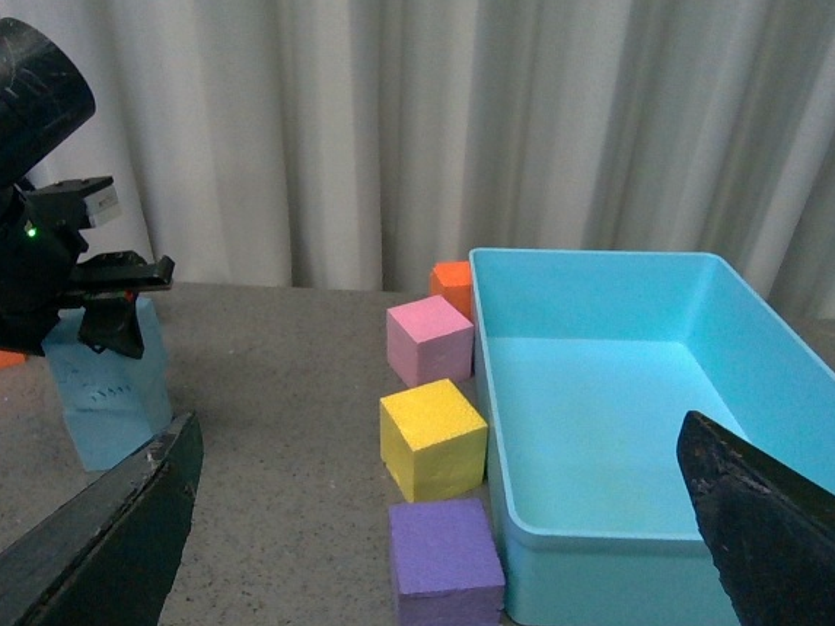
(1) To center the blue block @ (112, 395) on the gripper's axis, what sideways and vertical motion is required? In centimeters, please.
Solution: 19.9 centimeters left, then 19.6 centimeters down.
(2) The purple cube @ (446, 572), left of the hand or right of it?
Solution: Right.
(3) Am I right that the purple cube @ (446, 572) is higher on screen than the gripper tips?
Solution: No.
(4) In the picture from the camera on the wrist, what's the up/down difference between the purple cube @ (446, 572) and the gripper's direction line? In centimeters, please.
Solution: 22.0 centimeters down.
